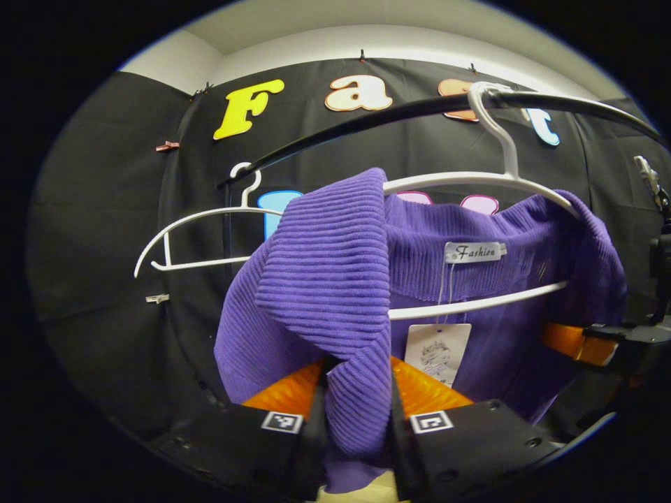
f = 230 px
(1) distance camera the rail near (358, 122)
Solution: 17.4 cm.
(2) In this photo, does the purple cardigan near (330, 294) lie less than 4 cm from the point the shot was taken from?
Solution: No.
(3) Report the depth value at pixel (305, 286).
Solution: 8.0 cm.
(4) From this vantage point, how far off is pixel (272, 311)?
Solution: 8.0 cm.
